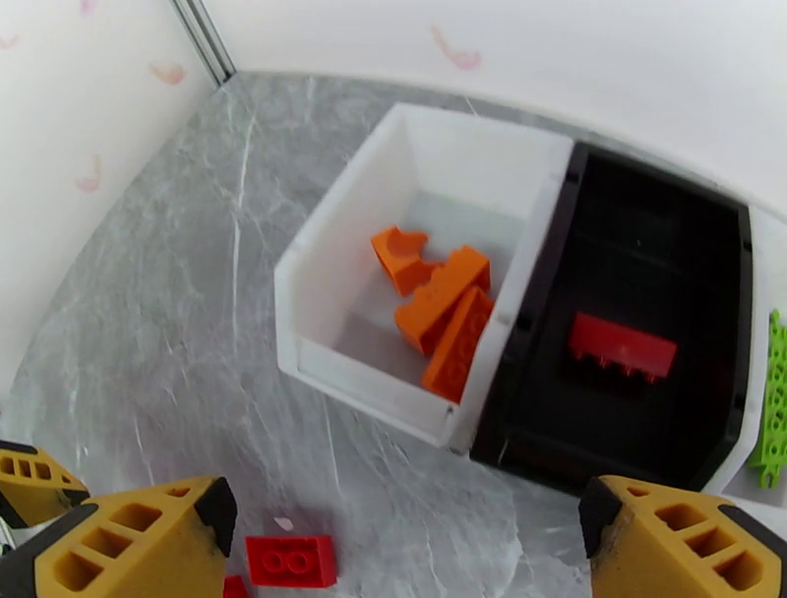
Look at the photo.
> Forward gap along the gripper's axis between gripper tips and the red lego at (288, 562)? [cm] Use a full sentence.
Looking down the gripper's axis, the fingertips are behind the red lego at (288, 562) by 4.3 cm.
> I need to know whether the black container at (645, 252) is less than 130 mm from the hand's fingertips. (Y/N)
N
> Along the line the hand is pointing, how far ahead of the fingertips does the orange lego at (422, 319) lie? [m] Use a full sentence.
Along where the gripper points, the separation between its tips and the orange lego at (422, 319) is 0.142 m.
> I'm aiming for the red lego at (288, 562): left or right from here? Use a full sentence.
To grasp the red lego at (288, 562), the jaws have to slide left.
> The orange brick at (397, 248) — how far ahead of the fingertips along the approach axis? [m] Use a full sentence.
The orange brick at (397, 248) lies ahead of the gripper tips, along the gripper axis, by 0.192 m.
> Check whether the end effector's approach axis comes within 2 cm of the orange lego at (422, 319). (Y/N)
N
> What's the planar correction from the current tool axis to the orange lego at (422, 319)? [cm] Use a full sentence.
The alignment correction needed for the orange lego at (422, 319) in the gripper's frame is 0.8 cm right and 2.9 cm down.
